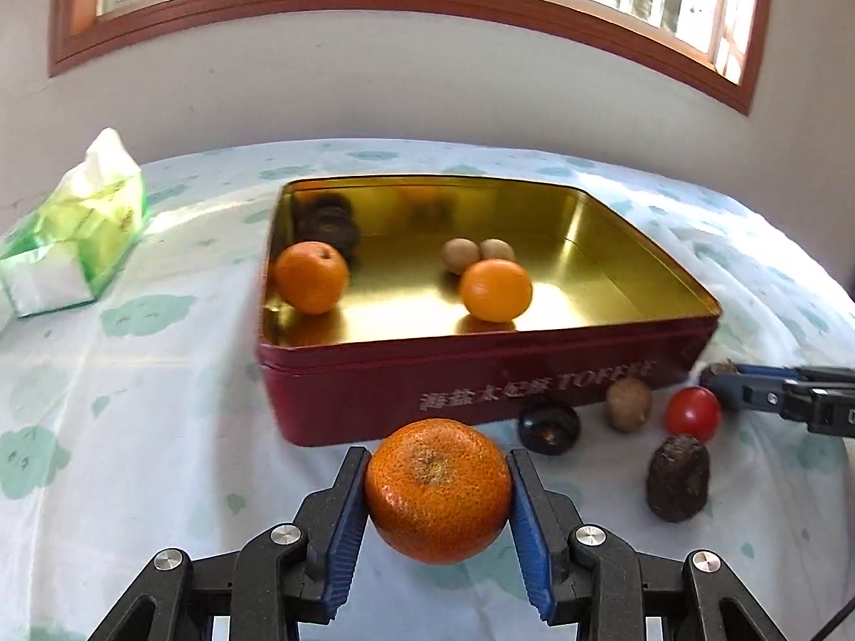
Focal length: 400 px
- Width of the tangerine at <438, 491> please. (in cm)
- Around 3.8 centimetres across.
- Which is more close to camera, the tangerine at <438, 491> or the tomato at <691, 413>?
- Should be the tangerine.
